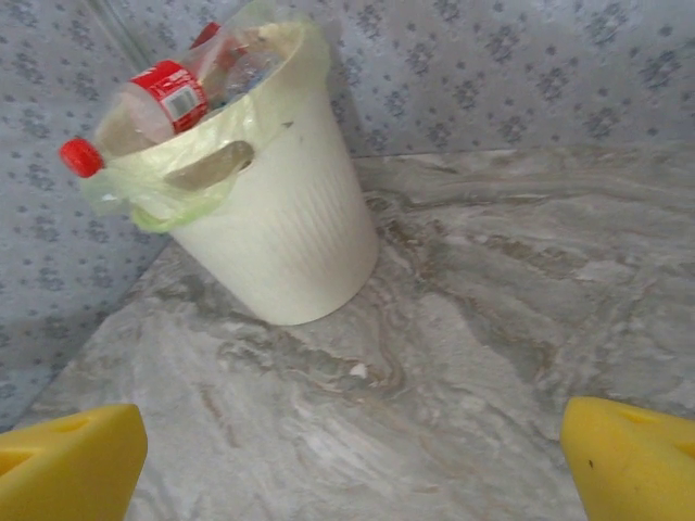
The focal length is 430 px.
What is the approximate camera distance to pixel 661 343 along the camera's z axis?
15.33 inches

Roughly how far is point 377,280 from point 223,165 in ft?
0.913

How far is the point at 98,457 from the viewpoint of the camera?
7.8 centimetres

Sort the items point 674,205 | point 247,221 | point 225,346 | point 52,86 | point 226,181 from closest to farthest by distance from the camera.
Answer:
point 226,181 → point 247,221 → point 674,205 → point 225,346 → point 52,86

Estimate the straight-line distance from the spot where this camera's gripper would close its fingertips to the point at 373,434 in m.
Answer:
0.370

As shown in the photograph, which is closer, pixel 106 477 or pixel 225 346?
pixel 106 477

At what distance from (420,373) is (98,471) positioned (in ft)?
1.346

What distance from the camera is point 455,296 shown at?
1.675ft

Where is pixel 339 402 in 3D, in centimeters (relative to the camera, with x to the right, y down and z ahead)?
(-1.1, 15.8, 47.3)

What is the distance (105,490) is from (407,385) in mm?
402

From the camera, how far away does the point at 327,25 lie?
24.71 inches

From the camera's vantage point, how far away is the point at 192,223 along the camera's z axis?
0.408 meters

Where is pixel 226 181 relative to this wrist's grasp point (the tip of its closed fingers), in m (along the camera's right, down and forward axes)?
(-0.110, -0.106, 0.282)

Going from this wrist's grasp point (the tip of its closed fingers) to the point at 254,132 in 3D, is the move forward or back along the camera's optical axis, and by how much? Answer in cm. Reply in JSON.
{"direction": "forward", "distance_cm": 26.9}

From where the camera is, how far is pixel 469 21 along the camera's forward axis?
21.34 inches

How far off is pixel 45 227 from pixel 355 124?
22.16 inches

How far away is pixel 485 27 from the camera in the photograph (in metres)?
0.540

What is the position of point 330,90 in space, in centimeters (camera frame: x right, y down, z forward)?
(-3.1, -28.8, 71.5)

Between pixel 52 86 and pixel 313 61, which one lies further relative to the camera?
pixel 52 86

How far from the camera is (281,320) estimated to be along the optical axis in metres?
0.566

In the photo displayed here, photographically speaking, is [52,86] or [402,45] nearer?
[402,45]

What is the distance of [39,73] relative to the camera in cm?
69.2

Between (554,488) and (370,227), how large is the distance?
1.161 ft

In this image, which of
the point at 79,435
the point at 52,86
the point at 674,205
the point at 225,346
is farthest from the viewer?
the point at 52,86

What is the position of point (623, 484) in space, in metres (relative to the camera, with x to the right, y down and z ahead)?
(0.049, 0.040, 0.074)

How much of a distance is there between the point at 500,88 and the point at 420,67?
11.7 cm

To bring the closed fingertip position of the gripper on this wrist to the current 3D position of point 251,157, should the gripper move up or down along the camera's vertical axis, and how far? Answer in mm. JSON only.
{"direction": "up", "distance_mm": 126}
